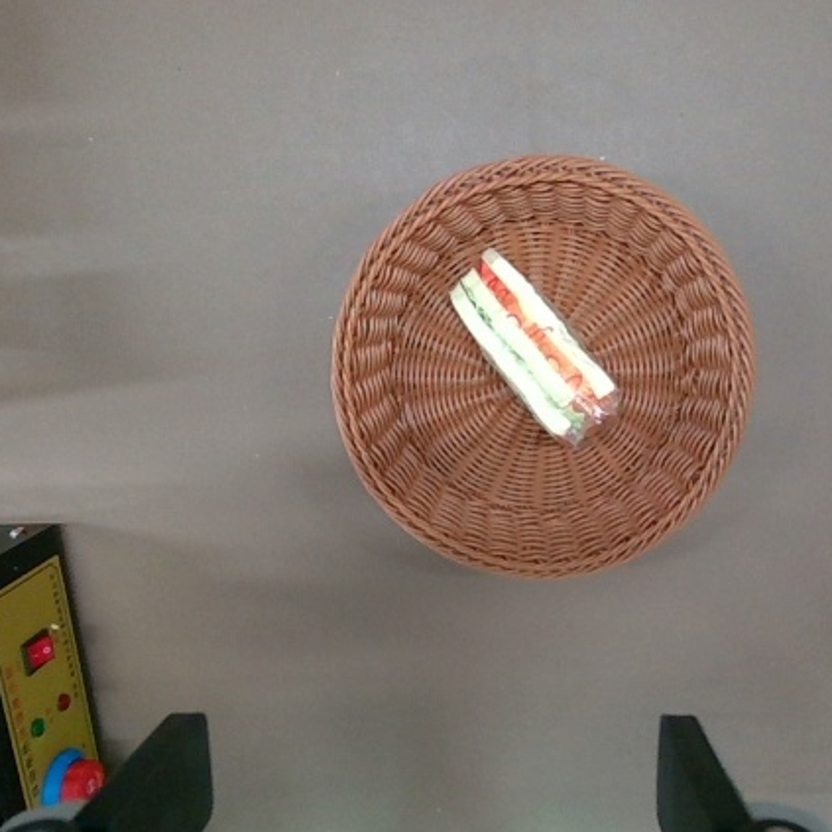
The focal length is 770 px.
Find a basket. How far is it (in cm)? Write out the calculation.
Position in the image: (396, 421)
Edge pixels: (333, 366), (754, 366)
Size in pixels = 754 - 333 = 421 px
True size ≈ 29.1 cm
Distance from the camera = focal length × true size / size in pixels = 770 × 29.1 / 421 = 53.2 cm
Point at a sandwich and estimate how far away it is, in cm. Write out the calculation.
Position in the image: (532, 341)
Edge pixels: (500, 373), (563, 320)
Size in pixels = √((563 - 500)² + (373 - 320)²) = 82 px
True size ≈ 5.2 cm
Distance from the camera = focal length × true size / size in pixels = 770 × 5.2 / 82 = 48.8 cm
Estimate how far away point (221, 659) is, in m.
0.654
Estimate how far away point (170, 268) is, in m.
0.569
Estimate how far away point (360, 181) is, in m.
0.551
